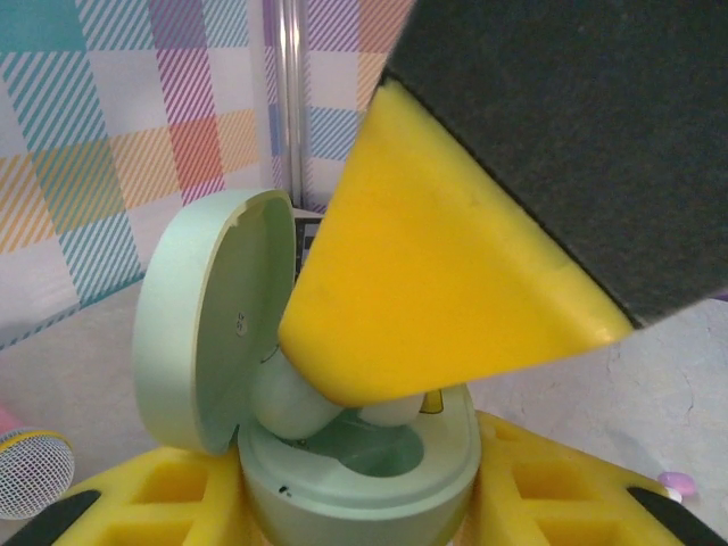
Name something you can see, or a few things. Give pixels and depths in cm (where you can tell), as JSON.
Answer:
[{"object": "small microphone", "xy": [29, 472], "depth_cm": 26.8}, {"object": "mint charging case", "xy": [377, 477]}]

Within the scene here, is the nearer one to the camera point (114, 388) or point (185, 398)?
point (185, 398)

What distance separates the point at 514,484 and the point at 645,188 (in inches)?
1.74

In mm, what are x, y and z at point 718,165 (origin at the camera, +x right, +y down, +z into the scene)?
(28, -9, 35)

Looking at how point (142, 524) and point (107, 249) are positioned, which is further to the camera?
point (107, 249)

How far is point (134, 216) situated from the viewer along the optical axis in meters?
0.558

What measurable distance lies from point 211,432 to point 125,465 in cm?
1.5

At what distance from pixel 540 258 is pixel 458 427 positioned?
0.040m

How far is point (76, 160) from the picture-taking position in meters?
0.477

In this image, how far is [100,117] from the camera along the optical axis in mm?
490

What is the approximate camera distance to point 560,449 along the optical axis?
0.229 ft

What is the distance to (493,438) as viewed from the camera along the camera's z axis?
2.88 inches

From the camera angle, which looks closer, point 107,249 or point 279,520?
point 279,520

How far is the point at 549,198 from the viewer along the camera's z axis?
3.8 cm

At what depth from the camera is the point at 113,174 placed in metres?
0.518

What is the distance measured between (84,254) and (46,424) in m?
0.224

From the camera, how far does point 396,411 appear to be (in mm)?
67

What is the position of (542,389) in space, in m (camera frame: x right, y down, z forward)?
(0.164, 0.103, 0.396)
